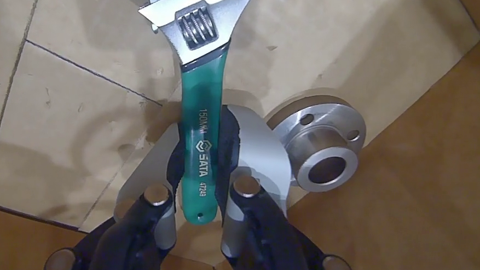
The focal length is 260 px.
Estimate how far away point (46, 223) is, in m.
0.168
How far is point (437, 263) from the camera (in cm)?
10.1
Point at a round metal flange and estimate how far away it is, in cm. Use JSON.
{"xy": [320, 132], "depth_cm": 12.4}
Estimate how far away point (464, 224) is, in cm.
9.7
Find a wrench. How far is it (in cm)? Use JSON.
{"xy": [198, 12], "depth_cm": 9.3}
